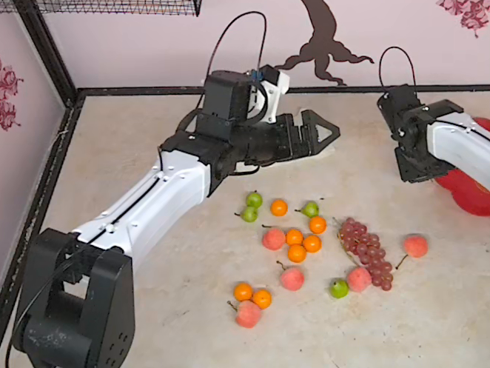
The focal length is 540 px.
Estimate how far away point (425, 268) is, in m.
0.960
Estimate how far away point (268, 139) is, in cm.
77.1
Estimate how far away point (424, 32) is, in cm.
118.4
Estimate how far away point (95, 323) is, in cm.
46.9
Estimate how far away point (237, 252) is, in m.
0.983
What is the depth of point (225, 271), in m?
0.957
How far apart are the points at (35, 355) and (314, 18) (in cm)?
84.7
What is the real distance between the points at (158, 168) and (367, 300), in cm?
48.3
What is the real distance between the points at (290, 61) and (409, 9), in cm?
28.5
